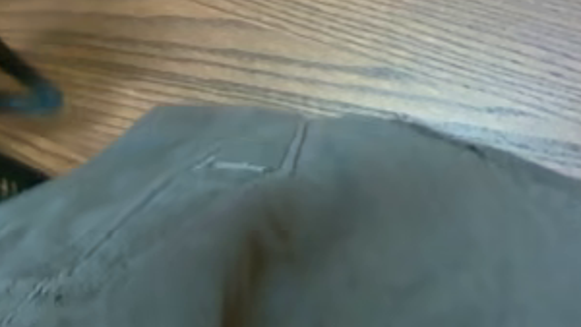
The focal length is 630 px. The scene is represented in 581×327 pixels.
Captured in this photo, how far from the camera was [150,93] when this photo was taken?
0.413 metres

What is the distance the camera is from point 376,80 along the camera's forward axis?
39.7 centimetres

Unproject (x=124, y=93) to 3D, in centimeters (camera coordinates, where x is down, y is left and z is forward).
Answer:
(-4.7, 11.2, 41.6)

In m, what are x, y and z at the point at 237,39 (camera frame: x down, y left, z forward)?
(-0.079, 0.035, 0.410)

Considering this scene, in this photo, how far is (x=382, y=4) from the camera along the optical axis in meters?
0.401

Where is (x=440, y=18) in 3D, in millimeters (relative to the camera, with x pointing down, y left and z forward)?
(-85, -86, 396)

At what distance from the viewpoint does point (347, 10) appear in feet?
1.322

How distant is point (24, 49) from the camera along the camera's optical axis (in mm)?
429

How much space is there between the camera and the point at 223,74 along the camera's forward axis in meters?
0.409

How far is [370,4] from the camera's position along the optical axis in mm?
402

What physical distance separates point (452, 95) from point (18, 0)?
30.1 centimetres

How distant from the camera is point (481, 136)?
1.267ft

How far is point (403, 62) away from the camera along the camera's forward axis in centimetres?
39.6

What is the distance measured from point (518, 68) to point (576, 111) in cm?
3.9
